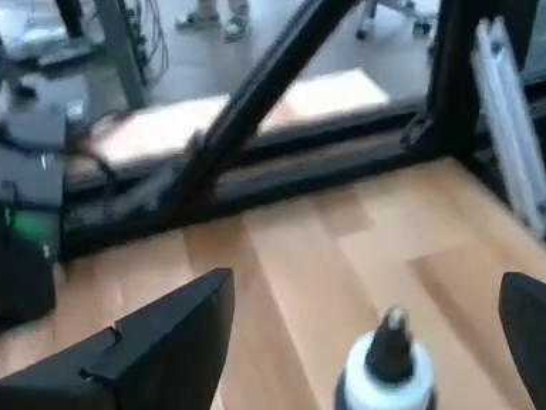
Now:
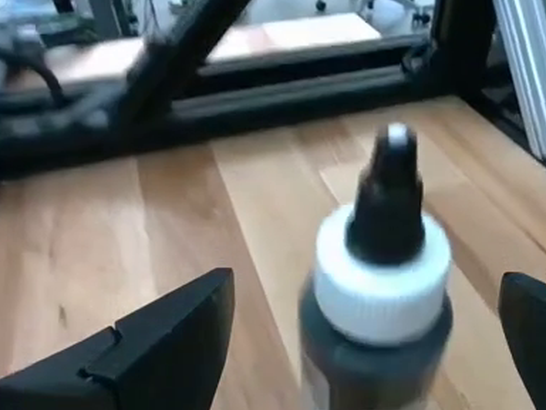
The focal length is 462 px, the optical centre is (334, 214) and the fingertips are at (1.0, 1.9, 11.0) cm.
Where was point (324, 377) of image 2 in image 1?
out of view
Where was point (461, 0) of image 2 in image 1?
[451, 80]
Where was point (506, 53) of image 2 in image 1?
[489, 130]
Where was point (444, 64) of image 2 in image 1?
[439, 131]
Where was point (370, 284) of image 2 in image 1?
[379, 399]
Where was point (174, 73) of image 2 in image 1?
[212, 167]
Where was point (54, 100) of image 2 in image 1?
[111, 188]
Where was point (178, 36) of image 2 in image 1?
[217, 135]
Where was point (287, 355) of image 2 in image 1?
[316, 399]
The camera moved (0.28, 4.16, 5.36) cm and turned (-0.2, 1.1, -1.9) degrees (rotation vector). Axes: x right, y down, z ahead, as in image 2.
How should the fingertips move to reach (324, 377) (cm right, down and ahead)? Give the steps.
Match in image 1: out of view, so can't triangulate
Depth by eye ≈ 9.4 cm
Right of the camera = (x - centre x) * depth / focal length = (324 - 334) * 9.4 / 462 = -0.2 cm
Down from the camera = (y - centre y) * depth / focal length = (377 - 214) * 9.4 / 462 = 3.3 cm
From the fingertips = (right, down, depth) - fingertips = (-0.2, 3.3, 9.4) - (1.0, 1.9, 11.0) = (-1.2, 1.4, -1.6) cm
Between the fingers? yes
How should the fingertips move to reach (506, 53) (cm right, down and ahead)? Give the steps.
Match in image 1: (489, 130)
Lens distortion: small
Corrected for the turn = (489, 130) rotated by (0.2, -1.1, 1.9) degrees = (482, 134)
Parallax in y = 134 - 53 = 81 px
Pixels from centre = 134 - 214 = -80 px
Depth = (focal length * move down - pixels from centre * move ahead) / parallax = (462 * 4.16 - (-80) * 5.36) / 81 = (1921.92 - (-428.8)) / 81 = 2350.72 / 81 = 29.0 cm
Right of the camera = (x - centre x) * depth / focal length = (506 - 334) * 29.0 / 462 = 10.8 cm
Down from the camera = (y - centre y) * depth / focal length = (53 - 214) * 29.0 / 462 = -10.1 cm
From the fingertips = (right, down, depth) - fingertips = (10.8, -10.1, 29.0) - (1.0, 1.9, 11.0) = (9.8, -12.0, 18.0) cm
Between the fingers? no
